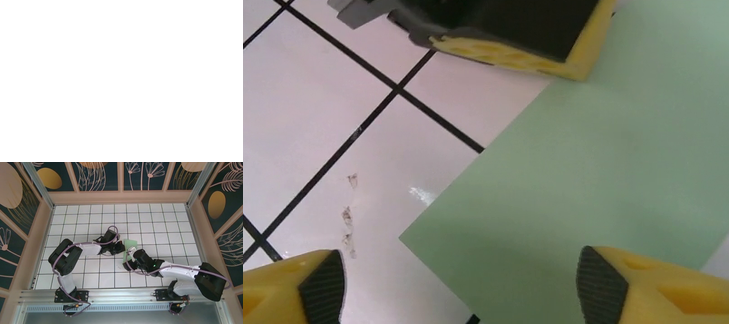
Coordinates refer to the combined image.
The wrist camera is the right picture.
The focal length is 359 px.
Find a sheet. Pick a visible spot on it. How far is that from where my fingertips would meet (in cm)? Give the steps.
Where the fingertips would meet: pixel (462, 267), depth ~ 9.3 cm
Sheet: pixel (600, 168), depth ~ 16.1 cm
Ahead = object depth - fingertip depth = 16.1 - 9.3 = 6.8 cm
Right of the fingertips ~ 6.4 cm
Down from the fingertips ~ -1.9 cm
Total distance = sqrt(ahead**2 + right**2 + down**2) = sqrt(6.8**2 + 6.4**2 + (-1.9)**2) = 9.5 cm
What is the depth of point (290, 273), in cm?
7.6
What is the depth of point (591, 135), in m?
0.167
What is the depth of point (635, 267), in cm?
7.7
